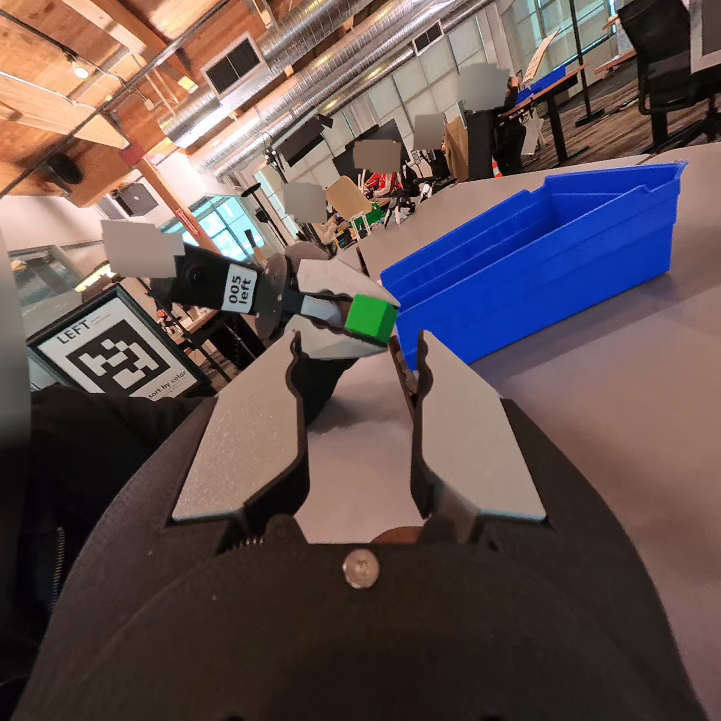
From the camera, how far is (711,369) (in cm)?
21.7

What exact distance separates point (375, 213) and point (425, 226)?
1511 millimetres

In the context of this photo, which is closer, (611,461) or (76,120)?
(611,461)

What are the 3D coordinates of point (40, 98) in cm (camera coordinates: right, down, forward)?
(-320.1, -262.6, 302.8)

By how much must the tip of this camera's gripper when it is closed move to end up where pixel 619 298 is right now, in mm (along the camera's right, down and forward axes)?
(275, -52, 167)

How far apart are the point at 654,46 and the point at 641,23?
0.16 m

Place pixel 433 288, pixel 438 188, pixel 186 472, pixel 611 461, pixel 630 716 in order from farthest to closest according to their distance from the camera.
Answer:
pixel 438 188
pixel 433 288
pixel 611 461
pixel 186 472
pixel 630 716

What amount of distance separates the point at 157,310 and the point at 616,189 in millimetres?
2972

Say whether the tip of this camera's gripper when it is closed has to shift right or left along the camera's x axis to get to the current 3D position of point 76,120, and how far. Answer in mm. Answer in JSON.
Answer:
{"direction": "left", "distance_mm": 3148}

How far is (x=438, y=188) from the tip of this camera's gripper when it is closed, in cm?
183.6

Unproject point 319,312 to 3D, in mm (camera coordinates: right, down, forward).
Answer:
(-35, -41, 260)

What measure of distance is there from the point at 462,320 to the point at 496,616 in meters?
0.30

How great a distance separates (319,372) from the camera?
0.40 m

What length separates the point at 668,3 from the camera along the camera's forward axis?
1.63 meters

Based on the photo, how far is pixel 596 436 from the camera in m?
0.22

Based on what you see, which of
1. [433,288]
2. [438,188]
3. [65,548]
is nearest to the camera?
[65,548]

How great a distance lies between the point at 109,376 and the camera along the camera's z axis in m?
0.73

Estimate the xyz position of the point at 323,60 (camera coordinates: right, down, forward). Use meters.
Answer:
(-0.577, -4.679, 4.720)

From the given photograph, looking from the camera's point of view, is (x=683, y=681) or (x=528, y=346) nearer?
(x=683, y=681)

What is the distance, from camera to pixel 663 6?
65.38 inches

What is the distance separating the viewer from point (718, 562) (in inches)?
5.76

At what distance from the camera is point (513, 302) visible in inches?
12.39

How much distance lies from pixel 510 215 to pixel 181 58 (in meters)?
5.31

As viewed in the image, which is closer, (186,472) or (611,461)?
(186,472)

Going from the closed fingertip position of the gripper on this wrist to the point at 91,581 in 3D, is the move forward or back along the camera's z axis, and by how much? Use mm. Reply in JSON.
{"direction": "back", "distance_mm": 101}

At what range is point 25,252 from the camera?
11.756 feet

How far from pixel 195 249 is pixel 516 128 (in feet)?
15.99
